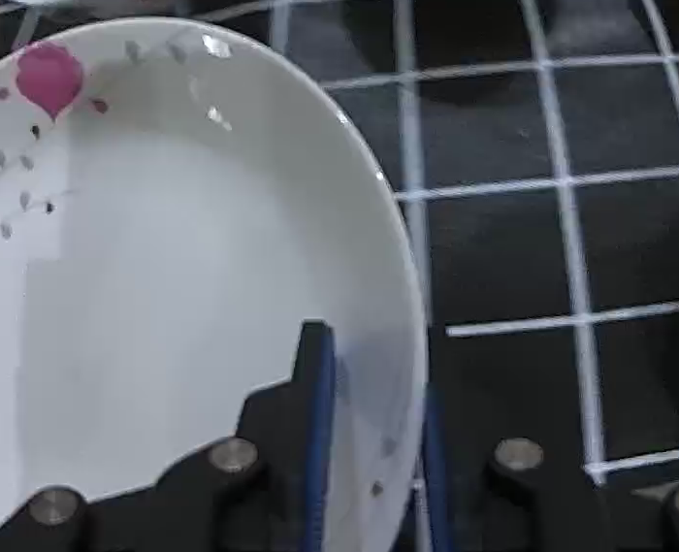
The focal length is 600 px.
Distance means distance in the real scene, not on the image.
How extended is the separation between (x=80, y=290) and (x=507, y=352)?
131mm

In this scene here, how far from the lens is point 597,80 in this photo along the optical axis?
198mm

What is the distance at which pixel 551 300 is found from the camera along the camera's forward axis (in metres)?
0.18

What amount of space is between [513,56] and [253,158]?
117 millimetres

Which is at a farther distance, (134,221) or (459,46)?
(459,46)

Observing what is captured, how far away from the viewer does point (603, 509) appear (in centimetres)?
6.8

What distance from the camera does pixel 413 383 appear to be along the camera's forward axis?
0.10m

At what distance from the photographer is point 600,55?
0.656 feet

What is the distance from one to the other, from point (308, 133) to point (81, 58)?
82 mm

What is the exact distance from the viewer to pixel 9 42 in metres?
0.28

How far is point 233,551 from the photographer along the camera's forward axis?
72mm

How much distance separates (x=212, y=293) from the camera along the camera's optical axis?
15.3 centimetres

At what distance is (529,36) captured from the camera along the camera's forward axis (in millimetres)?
209

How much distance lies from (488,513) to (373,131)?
0.16 metres

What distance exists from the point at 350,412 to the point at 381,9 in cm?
17.3

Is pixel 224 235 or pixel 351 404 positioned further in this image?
pixel 224 235

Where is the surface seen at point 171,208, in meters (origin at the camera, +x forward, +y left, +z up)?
(0.163, 0.048, 0.018)

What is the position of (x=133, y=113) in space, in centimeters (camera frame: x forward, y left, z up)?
(16.7, 6.3, 4.7)

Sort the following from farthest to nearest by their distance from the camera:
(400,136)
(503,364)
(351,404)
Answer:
1. (400,136)
2. (503,364)
3. (351,404)

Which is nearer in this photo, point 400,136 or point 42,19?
point 400,136

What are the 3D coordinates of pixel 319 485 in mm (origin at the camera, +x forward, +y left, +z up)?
(82, 3, -31)

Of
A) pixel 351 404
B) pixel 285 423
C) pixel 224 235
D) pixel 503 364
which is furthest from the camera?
pixel 503 364

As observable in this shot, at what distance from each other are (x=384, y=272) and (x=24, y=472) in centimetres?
12.4
